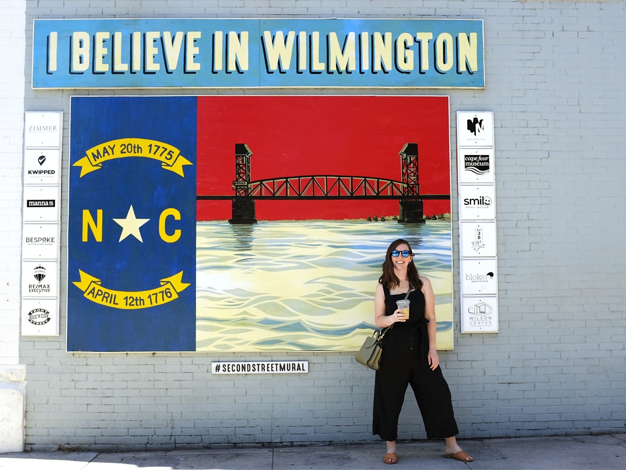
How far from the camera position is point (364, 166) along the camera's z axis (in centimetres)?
593

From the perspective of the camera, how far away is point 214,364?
5701mm

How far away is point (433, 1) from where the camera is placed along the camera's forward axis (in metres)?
6.03

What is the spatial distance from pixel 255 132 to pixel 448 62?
7.63 feet

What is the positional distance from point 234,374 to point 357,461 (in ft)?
5.15

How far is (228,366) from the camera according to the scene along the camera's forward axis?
570cm

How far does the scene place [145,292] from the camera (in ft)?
18.8

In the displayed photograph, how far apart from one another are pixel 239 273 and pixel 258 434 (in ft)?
5.75

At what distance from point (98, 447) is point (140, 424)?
1.64 ft

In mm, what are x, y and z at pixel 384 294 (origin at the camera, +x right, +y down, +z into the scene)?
(689, 574, 5120)

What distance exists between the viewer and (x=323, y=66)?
5.92m

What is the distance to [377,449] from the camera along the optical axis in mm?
5487

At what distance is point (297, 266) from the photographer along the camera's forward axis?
5788 mm

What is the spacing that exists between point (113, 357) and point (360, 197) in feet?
10.5

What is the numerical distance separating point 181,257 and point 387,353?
7.98 feet

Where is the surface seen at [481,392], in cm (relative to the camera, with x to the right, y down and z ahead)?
(184, 173, 582)

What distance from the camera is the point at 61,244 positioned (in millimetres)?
5774

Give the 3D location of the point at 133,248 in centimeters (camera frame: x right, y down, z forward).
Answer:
(-196, 15, 576)
